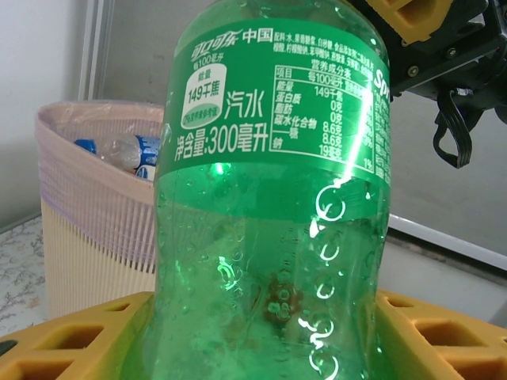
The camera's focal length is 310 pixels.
Viewed through the wrist-mounted camera, the green bottle is displaced vertically from the gripper's boresight by 0.050 meters up.
To line the gripper up with the green bottle, it needs to move 0.003 meters right.
